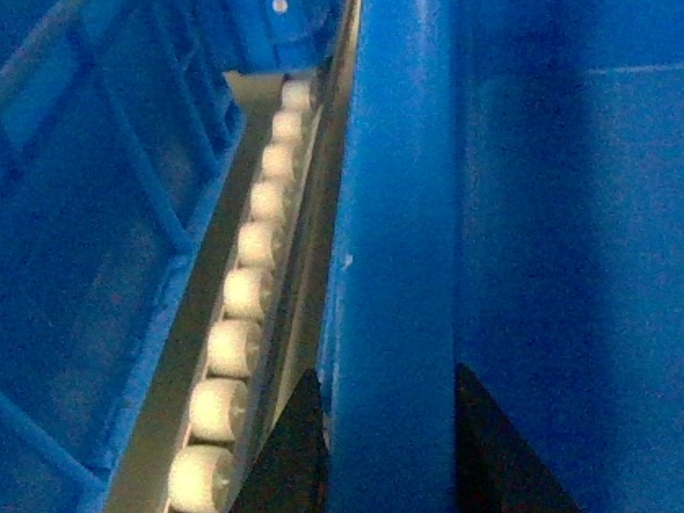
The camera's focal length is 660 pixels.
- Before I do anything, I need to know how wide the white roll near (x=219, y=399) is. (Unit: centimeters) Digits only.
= 2.8
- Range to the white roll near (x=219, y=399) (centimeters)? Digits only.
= 33.5
